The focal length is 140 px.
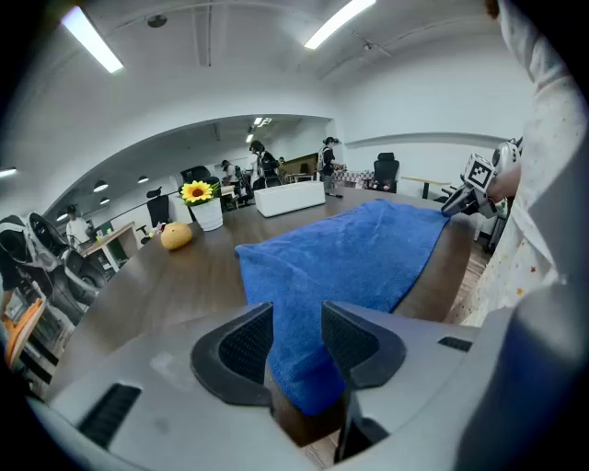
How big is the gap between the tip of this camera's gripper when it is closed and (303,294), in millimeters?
56

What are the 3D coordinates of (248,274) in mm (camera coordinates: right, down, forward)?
(-79, 63, 211)

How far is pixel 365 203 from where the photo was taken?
46.7 cm

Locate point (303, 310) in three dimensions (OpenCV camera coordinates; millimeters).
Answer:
(6, 83, 142)

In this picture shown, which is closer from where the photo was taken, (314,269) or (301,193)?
(314,269)

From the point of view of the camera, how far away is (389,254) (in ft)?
0.673

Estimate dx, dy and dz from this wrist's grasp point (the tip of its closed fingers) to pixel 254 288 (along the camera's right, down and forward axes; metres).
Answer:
(-0.068, 0.020, 0.072)

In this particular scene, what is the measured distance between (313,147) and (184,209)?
3747 mm

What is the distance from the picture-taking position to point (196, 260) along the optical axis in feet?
0.886

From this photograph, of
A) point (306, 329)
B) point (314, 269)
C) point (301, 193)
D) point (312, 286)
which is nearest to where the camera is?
point (306, 329)

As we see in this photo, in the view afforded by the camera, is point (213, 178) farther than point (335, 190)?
Yes

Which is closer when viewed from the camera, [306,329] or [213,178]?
[306,329]

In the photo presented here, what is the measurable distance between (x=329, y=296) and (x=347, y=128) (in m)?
3.731

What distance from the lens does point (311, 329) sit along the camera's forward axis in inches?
4.72

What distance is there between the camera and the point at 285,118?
2.561 meters

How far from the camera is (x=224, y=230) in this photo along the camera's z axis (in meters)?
0.426

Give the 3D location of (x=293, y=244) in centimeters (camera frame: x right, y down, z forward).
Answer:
(-0.9, 1.8, 27.9)

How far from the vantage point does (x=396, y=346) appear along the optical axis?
0.148 ft

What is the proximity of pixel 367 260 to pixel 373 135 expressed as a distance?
3.214 meters

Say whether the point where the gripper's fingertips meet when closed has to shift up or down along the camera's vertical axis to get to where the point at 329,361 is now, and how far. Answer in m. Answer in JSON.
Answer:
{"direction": "down", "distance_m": 0.052}

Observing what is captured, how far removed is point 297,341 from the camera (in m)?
0.111

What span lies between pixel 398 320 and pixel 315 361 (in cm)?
7.7

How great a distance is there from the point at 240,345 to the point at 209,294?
0.488 feet

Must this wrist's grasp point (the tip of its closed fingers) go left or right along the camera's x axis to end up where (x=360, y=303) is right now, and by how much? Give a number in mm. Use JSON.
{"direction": "right", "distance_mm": 62}

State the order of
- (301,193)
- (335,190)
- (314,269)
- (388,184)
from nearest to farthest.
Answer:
(314,269) → (301,193) → (335,190) → (388,184)

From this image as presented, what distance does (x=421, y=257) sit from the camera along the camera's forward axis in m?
0.183

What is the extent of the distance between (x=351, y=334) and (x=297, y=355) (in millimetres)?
59
